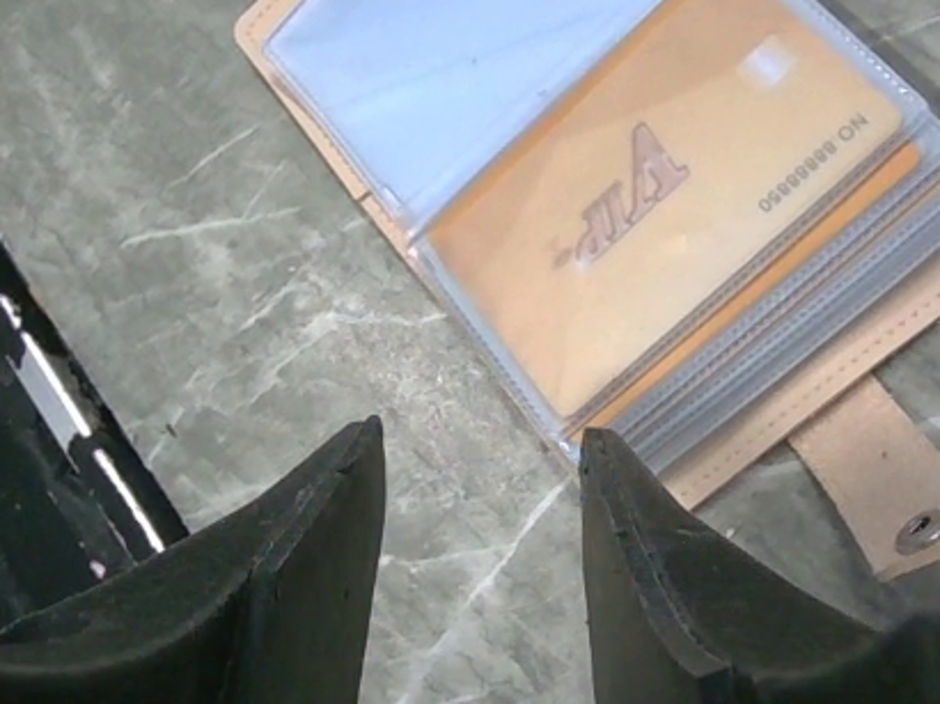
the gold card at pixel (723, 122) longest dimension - 8.7 cm
